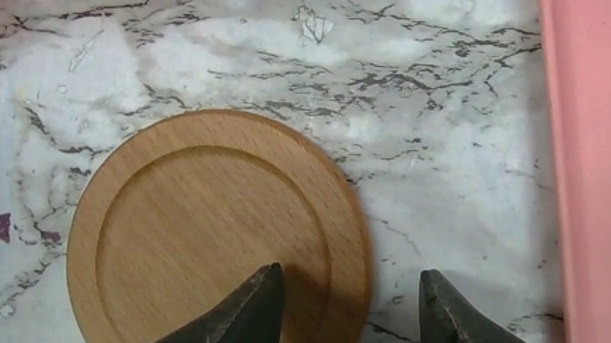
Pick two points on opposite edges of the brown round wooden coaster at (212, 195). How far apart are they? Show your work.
True size ≈ 9.0 cm
Edge pixels: (77, 211), (371, 294)
Apparent size = √((371 − 77)² + (294 − 211)²) = 305 px
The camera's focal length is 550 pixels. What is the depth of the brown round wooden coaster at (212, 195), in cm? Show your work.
Distance from the camera = focal length × true size / apparent size = 550 × 9.0 / 305 = 16.2 cm
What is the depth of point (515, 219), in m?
0.15
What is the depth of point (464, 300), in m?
0.13
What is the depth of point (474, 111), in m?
0.15
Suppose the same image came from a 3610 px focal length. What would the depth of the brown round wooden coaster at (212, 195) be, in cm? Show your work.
Distance from the camera = focal length × true size / apparent size = 3610 × 9.0 / 305 = 106.5 cm
